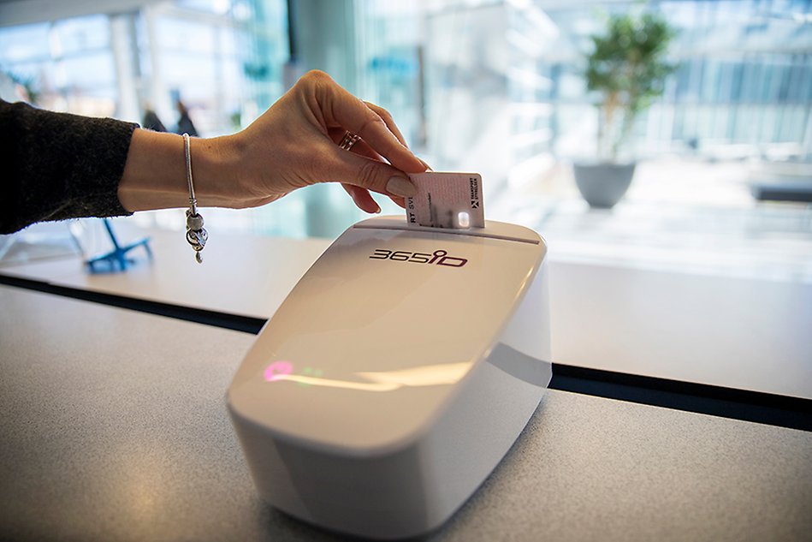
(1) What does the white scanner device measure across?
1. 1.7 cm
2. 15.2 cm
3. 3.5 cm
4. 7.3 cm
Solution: 2.
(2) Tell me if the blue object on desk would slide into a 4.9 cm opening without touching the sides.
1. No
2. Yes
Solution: 1.
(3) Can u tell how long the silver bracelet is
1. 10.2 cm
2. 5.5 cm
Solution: 1.
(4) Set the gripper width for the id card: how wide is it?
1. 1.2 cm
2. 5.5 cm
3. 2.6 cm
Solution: 2.
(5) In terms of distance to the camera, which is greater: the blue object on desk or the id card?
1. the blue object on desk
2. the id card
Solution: 1.
